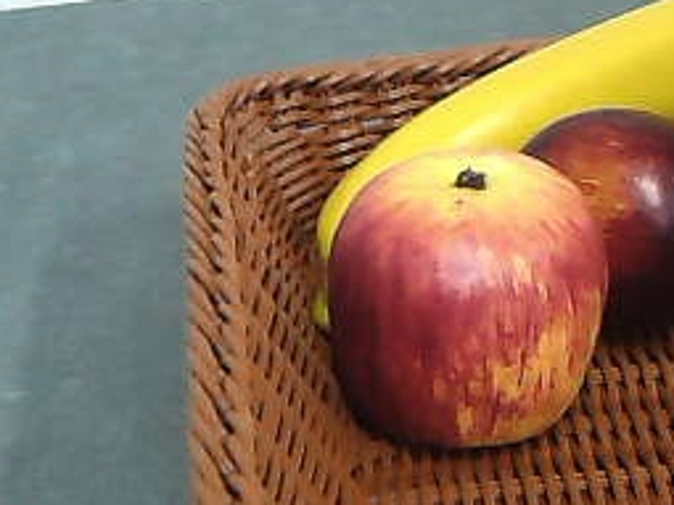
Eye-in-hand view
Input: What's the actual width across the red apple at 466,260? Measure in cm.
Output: 6.6cm
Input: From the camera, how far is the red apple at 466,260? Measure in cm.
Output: 27.4cm
